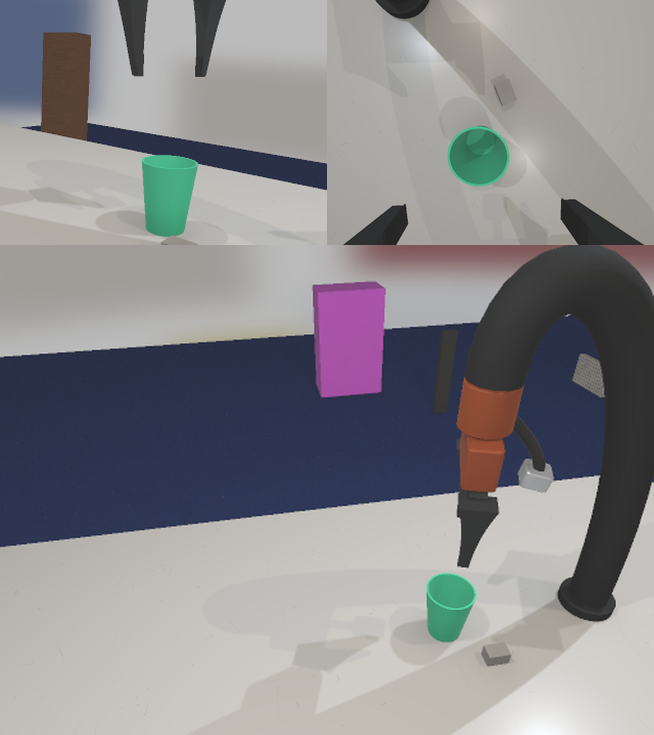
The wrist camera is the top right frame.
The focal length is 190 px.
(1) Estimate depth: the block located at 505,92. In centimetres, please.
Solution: ~29.3 cm
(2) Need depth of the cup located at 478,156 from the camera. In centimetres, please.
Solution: ~31.6 cm
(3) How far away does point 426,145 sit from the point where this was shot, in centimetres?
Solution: ~32.2 cm
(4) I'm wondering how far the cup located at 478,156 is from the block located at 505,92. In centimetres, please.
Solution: ~11.6 cm
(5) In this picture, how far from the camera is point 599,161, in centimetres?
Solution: ~33.2 cm
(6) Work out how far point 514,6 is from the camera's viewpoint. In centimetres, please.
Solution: ~30.1 cm
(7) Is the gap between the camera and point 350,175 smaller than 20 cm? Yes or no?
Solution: No
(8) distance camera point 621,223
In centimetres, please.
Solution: ~34.6 cm
